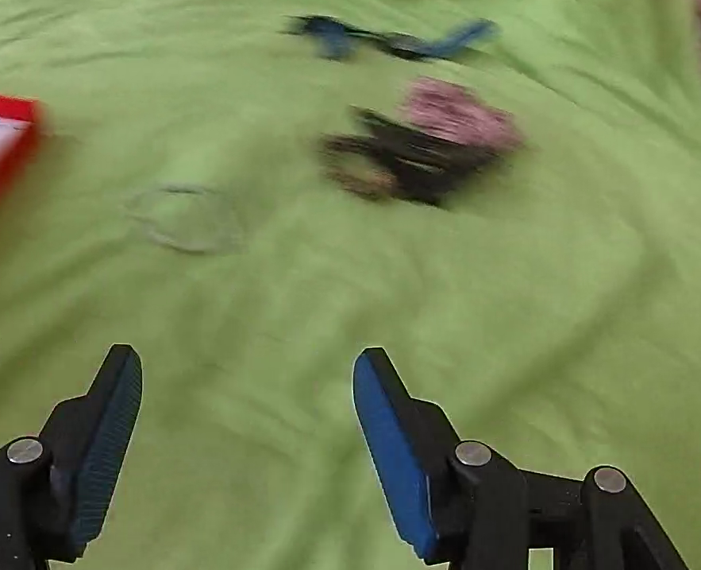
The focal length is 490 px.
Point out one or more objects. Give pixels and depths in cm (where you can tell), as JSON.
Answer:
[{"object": "thin pale beaded bracelet", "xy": [187, 219]}, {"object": "blue ribbon clip", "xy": [382, 40], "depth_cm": 45.6}, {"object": "dark clip", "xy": [402, 163], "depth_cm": 32.1}]

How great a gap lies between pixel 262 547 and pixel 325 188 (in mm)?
223

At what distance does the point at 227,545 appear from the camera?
0.180m

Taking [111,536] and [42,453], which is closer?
[42,453]

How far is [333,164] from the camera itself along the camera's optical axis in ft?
1.099

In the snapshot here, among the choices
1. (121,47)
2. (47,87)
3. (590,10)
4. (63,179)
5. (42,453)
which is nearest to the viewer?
(42,453)

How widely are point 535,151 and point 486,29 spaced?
145mm

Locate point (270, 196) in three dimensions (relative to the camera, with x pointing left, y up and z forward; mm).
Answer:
(51, 56, 305)

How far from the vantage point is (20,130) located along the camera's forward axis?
261 millimetres

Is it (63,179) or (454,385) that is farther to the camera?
(63,179)

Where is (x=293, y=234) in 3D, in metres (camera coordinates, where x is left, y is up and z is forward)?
(0.035, 0.031, 0.293)

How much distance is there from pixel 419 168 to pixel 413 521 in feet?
0.877

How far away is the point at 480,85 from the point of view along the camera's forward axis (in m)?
0.437

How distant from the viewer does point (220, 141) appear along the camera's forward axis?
323 mm

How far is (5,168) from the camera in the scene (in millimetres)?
255

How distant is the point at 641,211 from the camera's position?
37.1cm

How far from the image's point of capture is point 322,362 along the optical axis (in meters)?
0.246

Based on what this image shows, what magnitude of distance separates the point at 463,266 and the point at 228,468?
18.5 cm
